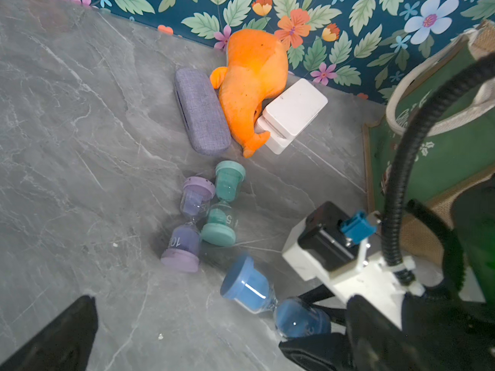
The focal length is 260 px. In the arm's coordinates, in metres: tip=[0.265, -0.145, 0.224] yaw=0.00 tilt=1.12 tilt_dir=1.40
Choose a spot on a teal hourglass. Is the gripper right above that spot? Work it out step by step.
Teal hourglass: at (224, 206)
Going straight down, the gripper lands at: (156, 339)
Gap right in the image ≈ 0.062 m
Gap up in the image ≈ 0.134 m
Image right, in the arm's axes = (cos(yaw), sin(yaw)) = (cos(0.00), sin(0.00)) = (1.000, 0.000)
Image up, in the arm's axes = (-sin(yaw), cos(yaw)) = (0.000, 1.000)
Move = gap right × image right + gap up × image up = 0.062 × (1.000, 0.000) + 0.134 × (0.000, 1.000) = (0.062, 0.134) m
Target = tip + move = (0.265, -0.145) + (0.062, 0.134) = (0.327, -0.011) m
Distance to move = √(0.062² + 0.134²) = 0.148 m
Lined up (within 0.02 m)? 0.148 ≥ 0.02, so no
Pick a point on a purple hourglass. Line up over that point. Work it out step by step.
Purple hourglass: at (189, 226)
Going straight down, the gripper lands at: (156, 339)
Gap right in the image ≈ 0.019 m
Gap up in the image ≈ 0.104 m
Image right, in the arm's axes = (cos(yaw), sin(yaw)) = (cos(0.00), sin(0.00)) = (1.000, 0.000)
Image up, in the arm's axes = (-sin(yaw), cos(yaw)) = (0.000, 1.000)
Move = gap right × image right + gap up × image up = 0.019 × (1.000, 0.000) + 0.104 × (0.000, 1.000) = (0.019, 0.104) m
Target = tip + move = (0.265, -0.145) + (0.019, 0.104) = (0.284, -0.041) m
Distance to move = √(0.019² + 0.104²) = 0.106 m
Lined up already (within 0.02 m)? 0.106 ≥ 0.02, so no
